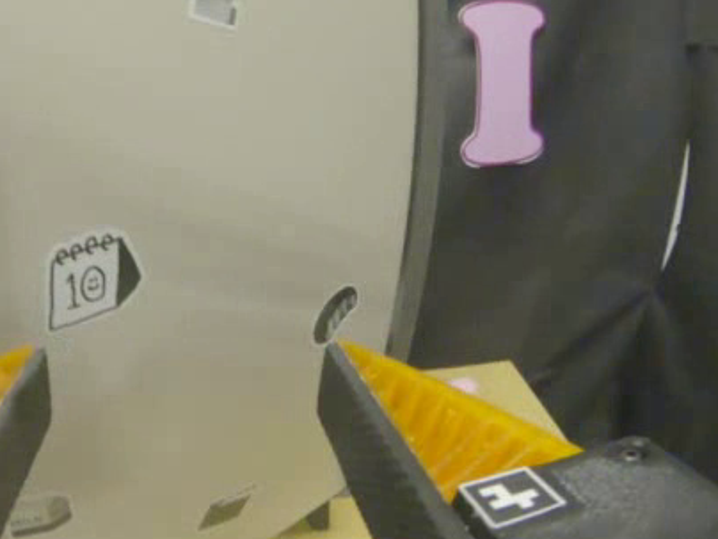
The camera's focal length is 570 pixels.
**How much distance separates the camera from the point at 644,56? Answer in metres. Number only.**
0.942

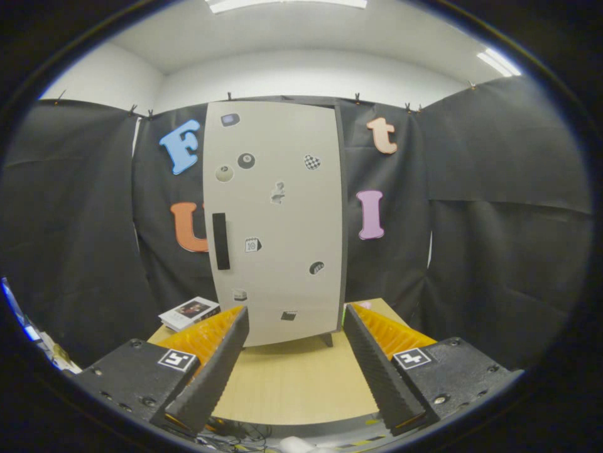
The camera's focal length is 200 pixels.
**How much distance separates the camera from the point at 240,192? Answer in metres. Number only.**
0.482

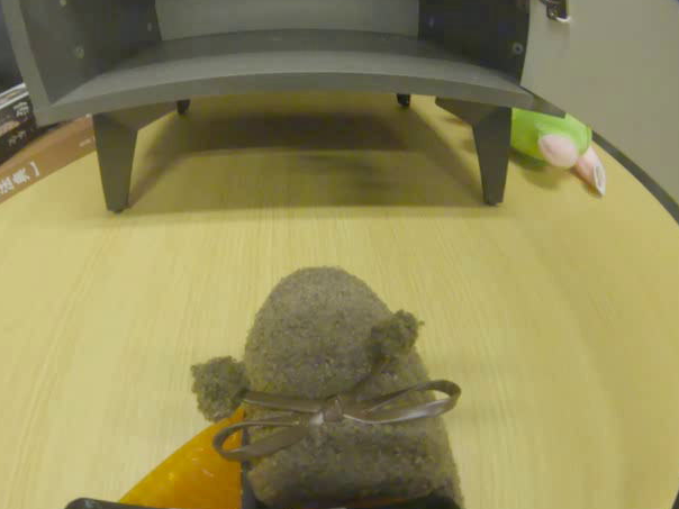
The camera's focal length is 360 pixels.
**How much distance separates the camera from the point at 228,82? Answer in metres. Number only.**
0.201

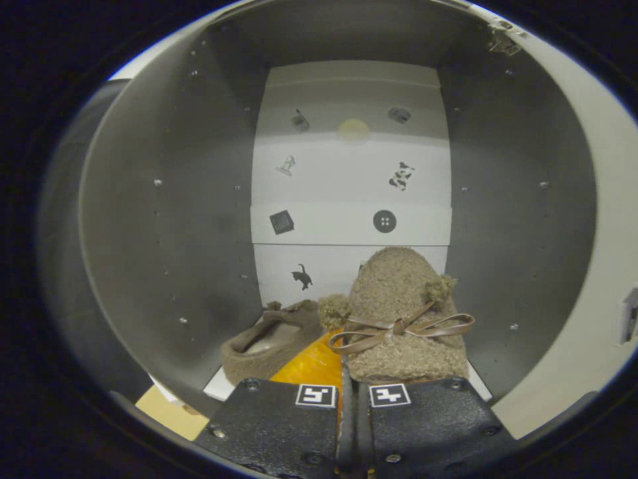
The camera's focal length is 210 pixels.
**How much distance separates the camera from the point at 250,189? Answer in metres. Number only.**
0.349

